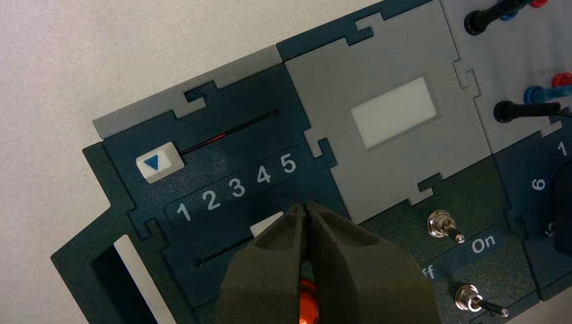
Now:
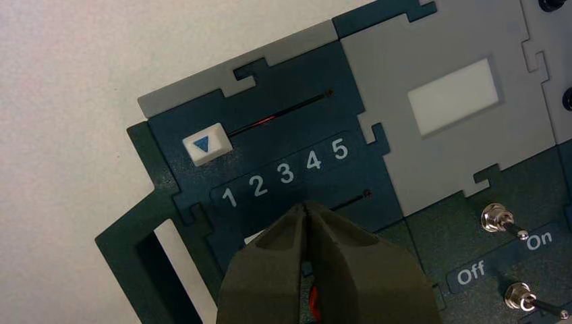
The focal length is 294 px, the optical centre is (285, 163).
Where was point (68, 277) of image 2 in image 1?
[33, 299]
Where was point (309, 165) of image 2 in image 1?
[260, 179]
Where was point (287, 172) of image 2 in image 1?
[238, 186]
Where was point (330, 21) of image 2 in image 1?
[275, 46]
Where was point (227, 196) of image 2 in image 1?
[181, 210]
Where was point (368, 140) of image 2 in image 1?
[315, 154]
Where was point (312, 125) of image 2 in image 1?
[261, 142]
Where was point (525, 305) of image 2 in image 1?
[473, 306]
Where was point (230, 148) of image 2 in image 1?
[181, 166]
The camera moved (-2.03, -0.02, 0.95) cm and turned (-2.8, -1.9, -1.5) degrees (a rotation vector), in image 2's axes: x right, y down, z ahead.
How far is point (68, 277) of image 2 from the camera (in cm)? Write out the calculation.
In image 1: (33, 299)
Lens distortion: small
With the camera's turn undone = (33, 299) rotated by (2.8, 1.9, 1.5) degrees = (51, 272)
Disparity in x = 51 - 68 = -17 px
Pixels from centre = 51 - 285 = -234 px
Depth = (focal length × move right - pixels from centre × move ahead) / disparity = (294 × (-2.03) - (-234) × 0.95) / (-17) = (-596.82 - (-222.3)) / (-17) = -374.52 / (-17) = 22.0 cm
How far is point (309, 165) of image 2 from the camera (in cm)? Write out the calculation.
In image 1: (260, 179)
Lens distortion: small
With the camera's turn undone = (260, 179) rotated by (2.8, 1.9, 1.5) degrees = (270, 164)
Disparity in x = 270 - 309 = -39 px
Pixels from centre = 270 - 285 = -15 px
Depth = (focal length × move right - pixels from centre × move ahead) / disparity = (294 × (-2.03) - (-15) × 0.95) / (-39) = (-596.82 - (-14.25)) / (-39) = -582.57 / (-39) = 14.9 cm
